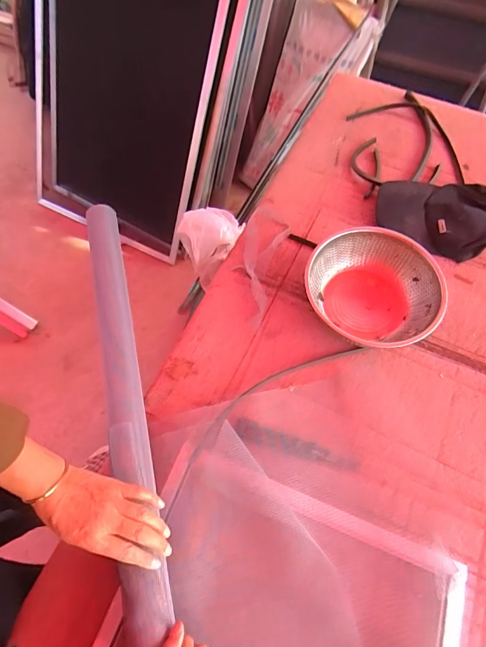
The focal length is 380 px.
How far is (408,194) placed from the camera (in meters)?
0.885

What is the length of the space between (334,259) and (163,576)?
2.028 feet

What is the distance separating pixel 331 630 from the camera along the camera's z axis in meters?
0.511

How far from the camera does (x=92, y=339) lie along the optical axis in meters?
1.437

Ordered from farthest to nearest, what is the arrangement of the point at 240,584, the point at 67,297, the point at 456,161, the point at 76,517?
the point at 67,297 → the point at 456,161 → the point at 240,584 → the point at 76,517

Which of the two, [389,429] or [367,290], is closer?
[389,429]

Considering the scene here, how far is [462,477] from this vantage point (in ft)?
2.037

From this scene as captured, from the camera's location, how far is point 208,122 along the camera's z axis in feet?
5.008

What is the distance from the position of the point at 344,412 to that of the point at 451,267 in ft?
1.399

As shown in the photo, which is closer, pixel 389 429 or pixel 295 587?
pixel 295 587

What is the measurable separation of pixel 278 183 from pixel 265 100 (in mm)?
1029

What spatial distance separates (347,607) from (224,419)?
31.0cm

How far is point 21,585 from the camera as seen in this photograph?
1.841ft

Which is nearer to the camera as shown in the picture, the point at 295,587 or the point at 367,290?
the point at 295,587

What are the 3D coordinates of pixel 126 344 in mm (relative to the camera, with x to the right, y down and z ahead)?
(-202, 37, 655)

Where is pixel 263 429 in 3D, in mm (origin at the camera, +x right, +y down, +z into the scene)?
(34, 177, 625)

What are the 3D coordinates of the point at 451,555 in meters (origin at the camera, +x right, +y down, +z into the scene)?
(0.310, 0.345, 0.560)

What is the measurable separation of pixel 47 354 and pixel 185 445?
3.430 ft

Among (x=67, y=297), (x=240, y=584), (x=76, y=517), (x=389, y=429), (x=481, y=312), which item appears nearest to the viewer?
(x=76, y=517)

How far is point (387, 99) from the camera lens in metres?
1.115

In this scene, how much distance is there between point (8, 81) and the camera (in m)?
2.149

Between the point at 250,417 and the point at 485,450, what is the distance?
1.327 feet

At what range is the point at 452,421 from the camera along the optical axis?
66.4 cm
